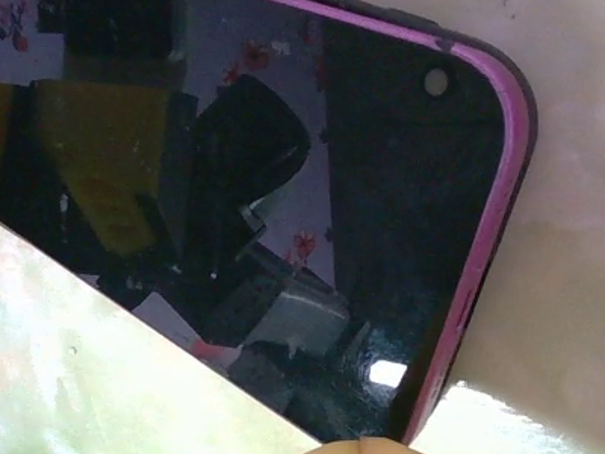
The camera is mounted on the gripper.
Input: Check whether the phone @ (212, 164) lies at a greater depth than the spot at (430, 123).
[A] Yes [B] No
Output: [A] Yes
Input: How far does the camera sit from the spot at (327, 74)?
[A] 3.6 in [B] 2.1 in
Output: [A] 3.6 in
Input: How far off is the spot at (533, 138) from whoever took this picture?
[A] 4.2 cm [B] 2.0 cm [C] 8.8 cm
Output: [C] 8.8 cm
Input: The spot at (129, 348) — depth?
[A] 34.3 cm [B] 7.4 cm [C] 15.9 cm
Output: [C] 15.9 cm
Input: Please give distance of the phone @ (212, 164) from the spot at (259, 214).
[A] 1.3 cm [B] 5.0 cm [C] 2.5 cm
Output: [A] 1.3 cm
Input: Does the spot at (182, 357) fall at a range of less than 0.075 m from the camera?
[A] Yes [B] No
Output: [B] No
